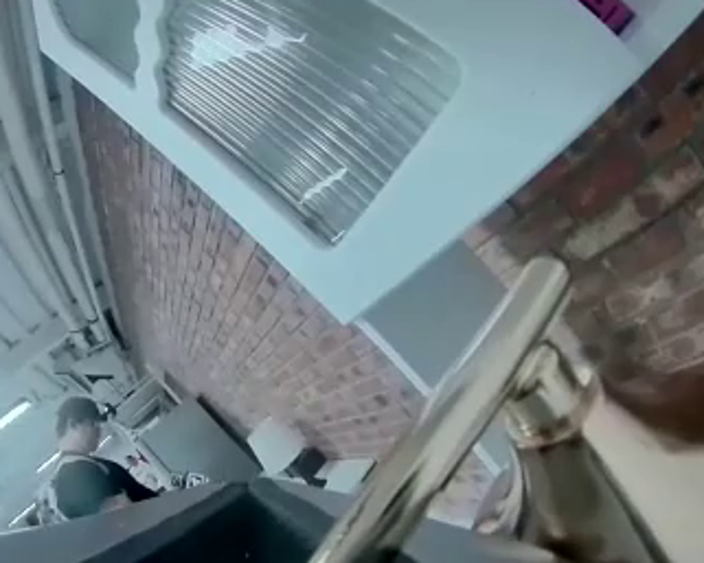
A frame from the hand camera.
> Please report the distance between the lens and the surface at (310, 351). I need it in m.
1.03 m
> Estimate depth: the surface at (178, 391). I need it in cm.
256 cm
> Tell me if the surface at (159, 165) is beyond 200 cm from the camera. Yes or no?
no
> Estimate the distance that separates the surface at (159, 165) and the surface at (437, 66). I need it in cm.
102 cm
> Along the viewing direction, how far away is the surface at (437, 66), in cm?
18 cm
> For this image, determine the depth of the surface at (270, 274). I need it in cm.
93 cm
